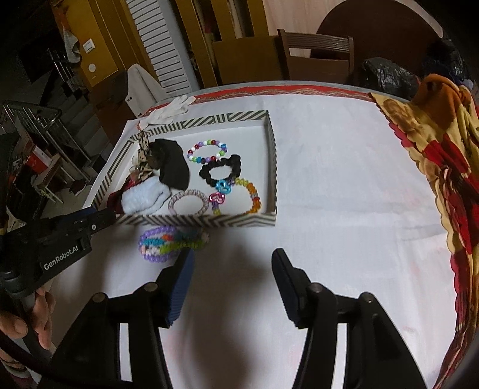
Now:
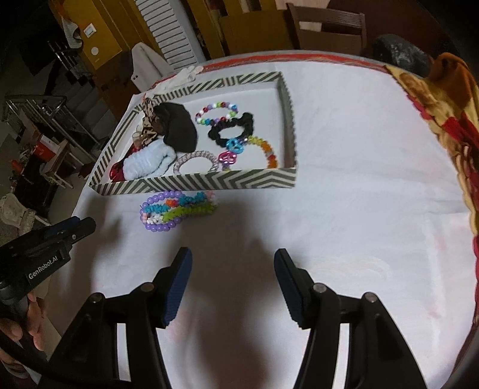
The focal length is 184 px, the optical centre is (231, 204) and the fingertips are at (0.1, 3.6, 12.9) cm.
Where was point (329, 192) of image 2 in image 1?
[306, 229]
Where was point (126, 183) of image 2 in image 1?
[125, 217]
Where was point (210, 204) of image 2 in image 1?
[202, 240]
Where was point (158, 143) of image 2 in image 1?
[154, 181]
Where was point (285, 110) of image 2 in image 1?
[270, 151]
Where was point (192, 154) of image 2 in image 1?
[185, 192]
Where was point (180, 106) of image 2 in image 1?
[173, 142]
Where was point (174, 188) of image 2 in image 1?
[170, 224]
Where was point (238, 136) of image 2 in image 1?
[226, 178]
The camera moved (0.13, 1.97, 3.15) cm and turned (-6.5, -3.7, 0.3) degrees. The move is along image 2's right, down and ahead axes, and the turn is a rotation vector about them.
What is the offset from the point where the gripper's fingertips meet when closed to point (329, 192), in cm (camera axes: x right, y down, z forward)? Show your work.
Match in image 1: (306, 229)
Lens distortion: too large to triangulate
Depth by eye: about 17.9 cm
Right of the camera: about 10.7 cm
Down from the camera: about -1.3 cm
From the fingertips = (right, down, depth) - fingertips = (10.7, -1.3, 17.9) - (0.1, 3.6, 12.9) = (10.6, -4.9, 5.0) cm
Would the fingertips close on that exact spot? no
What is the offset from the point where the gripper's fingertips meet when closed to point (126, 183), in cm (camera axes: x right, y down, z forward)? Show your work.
Match in image 1: (125, 217)
Lens distortion: large, but it has little effect on this depth
Corrected for the turn = (125, 217) rotated by (6.5, 3.7, -0.3) degrees = (140, 197)
Parallax in x = 140 - 126 = 14 px
Pixels from centre = 140 - 231 = -91 px
Depth = (focal length * move right - pixels from centre * move ahead) / parallax = (184 * 0.13 - (-91) * 3.15) / 14 = (23.92 - (-286.65)) / 14 = 310.57 / 14 = 22.2 cm
Right of the camera: about -14.5 cm
Down from the camera: about -2.9 cm
From the fingertips = (right, down, depth) - fingertips = (-14.5, -2.9, 22.2) - (0.1, 3.6, 12.9) = (-14.6, -6.5, 9.3) cm
Would the fingertips close on that exact spot? no
